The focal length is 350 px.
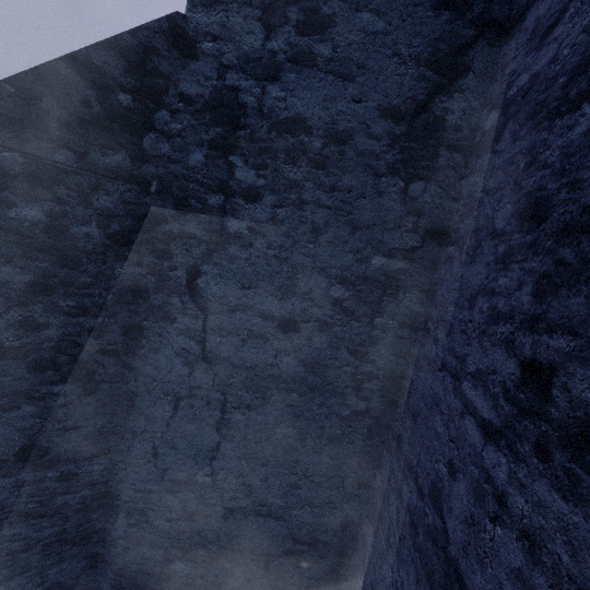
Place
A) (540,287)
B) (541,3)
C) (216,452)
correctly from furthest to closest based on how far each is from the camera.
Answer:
(216,452)
(541,3)
(540,287)

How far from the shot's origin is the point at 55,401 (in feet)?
9.37

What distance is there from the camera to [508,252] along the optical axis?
6.20ft

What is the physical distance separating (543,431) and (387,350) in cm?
165

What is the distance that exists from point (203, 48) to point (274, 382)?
8.96ft

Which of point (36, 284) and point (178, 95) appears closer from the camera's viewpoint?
point (36, 284)

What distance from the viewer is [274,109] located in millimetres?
2836

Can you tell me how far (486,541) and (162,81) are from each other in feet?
11.6

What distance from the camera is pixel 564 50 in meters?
1.87

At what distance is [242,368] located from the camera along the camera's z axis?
3.06m

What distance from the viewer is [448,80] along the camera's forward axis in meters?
2.75

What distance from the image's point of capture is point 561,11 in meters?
2.01

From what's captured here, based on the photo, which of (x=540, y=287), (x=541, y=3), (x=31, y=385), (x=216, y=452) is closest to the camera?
(x=540, y=287)

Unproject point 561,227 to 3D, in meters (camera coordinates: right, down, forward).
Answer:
(1.16, -0.29, 1.53)

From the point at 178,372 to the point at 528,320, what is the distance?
2.64 meters

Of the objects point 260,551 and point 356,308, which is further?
point 260,551

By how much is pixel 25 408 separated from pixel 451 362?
10.5 feet

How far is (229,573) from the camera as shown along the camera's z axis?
3.24m

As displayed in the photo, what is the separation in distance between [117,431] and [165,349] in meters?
0.92

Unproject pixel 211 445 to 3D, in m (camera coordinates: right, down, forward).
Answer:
(-0.76, 1.38, 3.14)

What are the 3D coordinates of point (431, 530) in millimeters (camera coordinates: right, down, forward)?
(784, 1359, 1928)

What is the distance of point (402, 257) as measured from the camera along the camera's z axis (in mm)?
2889

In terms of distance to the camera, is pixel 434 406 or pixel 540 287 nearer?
pixel 540 287
